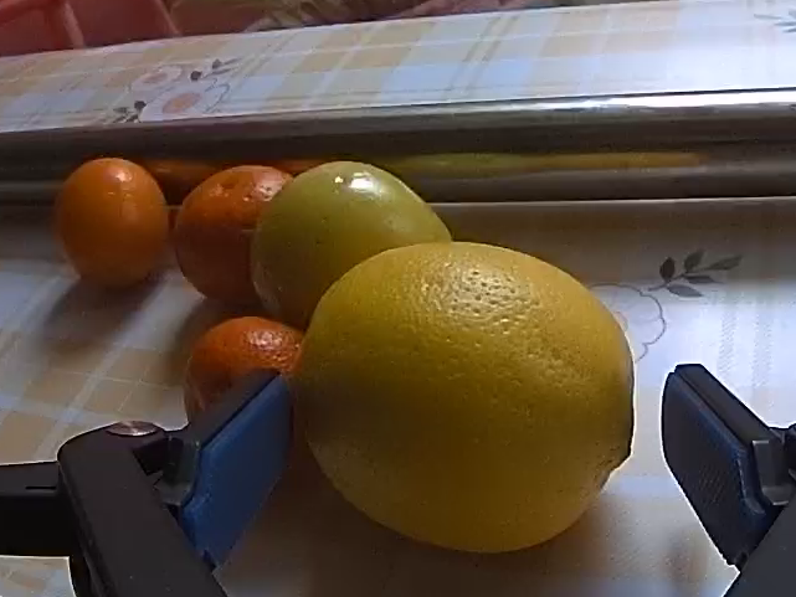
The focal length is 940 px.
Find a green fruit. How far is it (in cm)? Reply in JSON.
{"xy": [337, 215], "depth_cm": 20.5}
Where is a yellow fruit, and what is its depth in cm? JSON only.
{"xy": [461, 387], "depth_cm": 12.7}
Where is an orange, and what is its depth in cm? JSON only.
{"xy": [109, 202], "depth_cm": 25.7}
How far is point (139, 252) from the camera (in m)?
0.259
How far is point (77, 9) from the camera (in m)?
0.883
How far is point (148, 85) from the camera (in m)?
0.403
